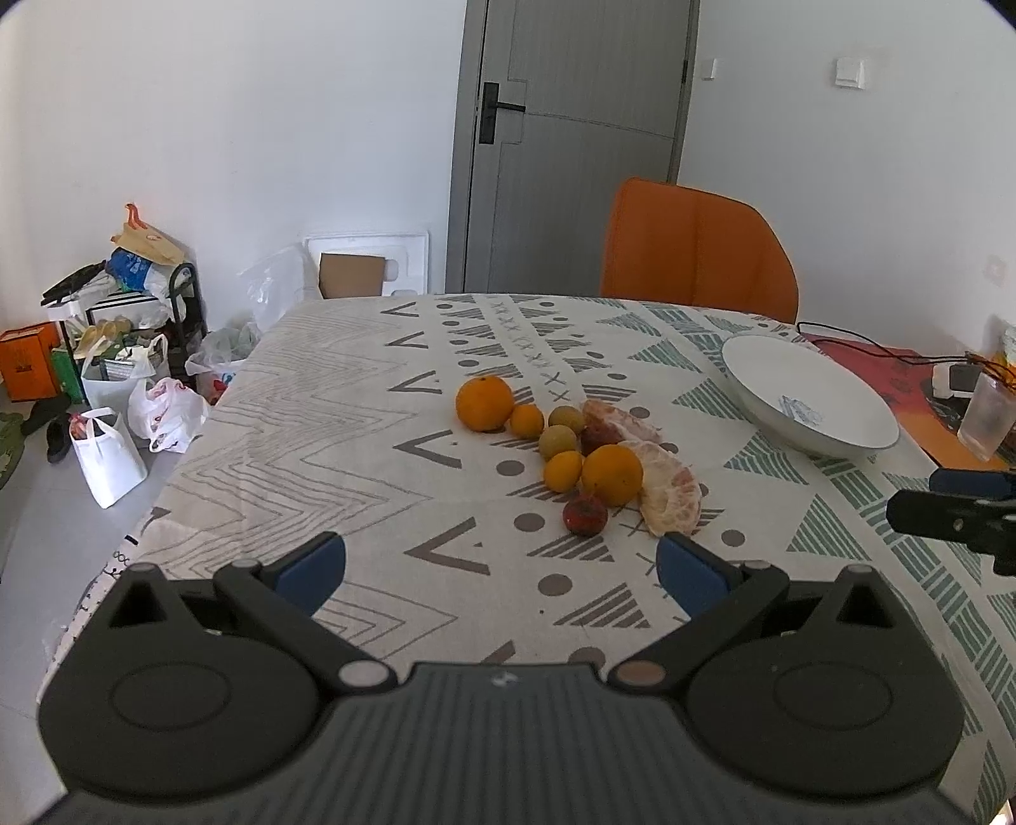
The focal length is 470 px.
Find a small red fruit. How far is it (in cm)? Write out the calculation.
Pixel: (585, 514)
Endpoints: (564, 505), (605, 526)
Span in pixels = √((605 - 564)² + (526 - 505)²) = 46 px
Actual span ≈ 2.7 cm
Distance from the camera = focal length · actual span / span in pixels = 470 · 2.7 / 46 = 27.6 cm
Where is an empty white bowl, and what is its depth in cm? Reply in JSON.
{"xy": [810, 407], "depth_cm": 42.5}
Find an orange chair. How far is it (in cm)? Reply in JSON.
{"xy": [699, 254], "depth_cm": 87.2}
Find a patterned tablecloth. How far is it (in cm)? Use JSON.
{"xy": [356, 445], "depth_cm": 31.4}
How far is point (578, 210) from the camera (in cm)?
167.9
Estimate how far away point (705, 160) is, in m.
1.44
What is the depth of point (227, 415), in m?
0.33
